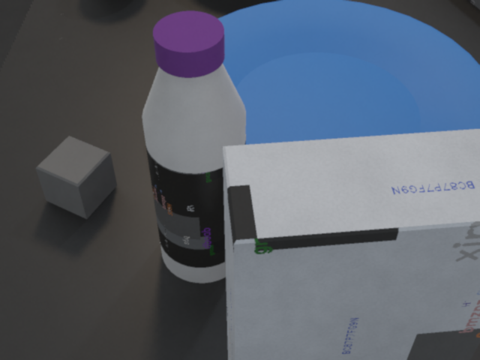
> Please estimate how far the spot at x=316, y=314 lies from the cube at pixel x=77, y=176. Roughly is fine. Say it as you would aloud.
twenty-one centimetres
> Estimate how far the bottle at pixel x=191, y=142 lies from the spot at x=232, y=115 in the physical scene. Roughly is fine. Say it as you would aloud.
two centimetres
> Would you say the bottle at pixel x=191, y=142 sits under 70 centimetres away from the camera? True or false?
true
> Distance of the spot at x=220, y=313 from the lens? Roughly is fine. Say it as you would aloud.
thirty-six centimetres
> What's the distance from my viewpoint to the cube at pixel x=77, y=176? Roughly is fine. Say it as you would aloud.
thirty-eight centimetres
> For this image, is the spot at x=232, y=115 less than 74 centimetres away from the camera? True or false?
true
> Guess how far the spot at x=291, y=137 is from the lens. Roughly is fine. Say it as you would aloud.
forty-five centimetres
